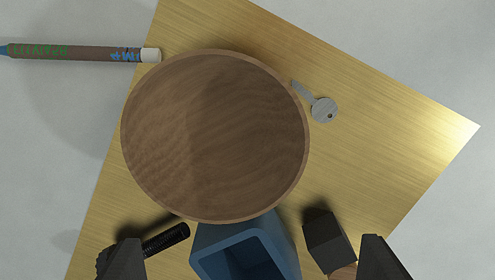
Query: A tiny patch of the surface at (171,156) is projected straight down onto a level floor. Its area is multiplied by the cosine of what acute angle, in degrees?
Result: 53 degrees.
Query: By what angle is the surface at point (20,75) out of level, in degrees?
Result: 0 degrees.
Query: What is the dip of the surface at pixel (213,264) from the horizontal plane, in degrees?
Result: 90 degrees.
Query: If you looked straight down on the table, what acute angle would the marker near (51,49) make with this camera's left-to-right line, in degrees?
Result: 2 degrees.
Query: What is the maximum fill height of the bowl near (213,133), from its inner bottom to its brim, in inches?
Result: 2.0 inches.
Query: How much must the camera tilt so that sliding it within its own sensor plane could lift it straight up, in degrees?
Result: 68 degrees.
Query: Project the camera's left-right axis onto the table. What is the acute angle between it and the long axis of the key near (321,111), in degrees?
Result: 33 degrees.
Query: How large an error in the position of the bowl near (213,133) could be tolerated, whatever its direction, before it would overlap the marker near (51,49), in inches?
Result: 0.9 inches.
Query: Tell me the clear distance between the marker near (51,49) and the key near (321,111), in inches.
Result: 4.1 inches.
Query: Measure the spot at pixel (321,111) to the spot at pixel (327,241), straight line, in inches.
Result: 4.4 inches.
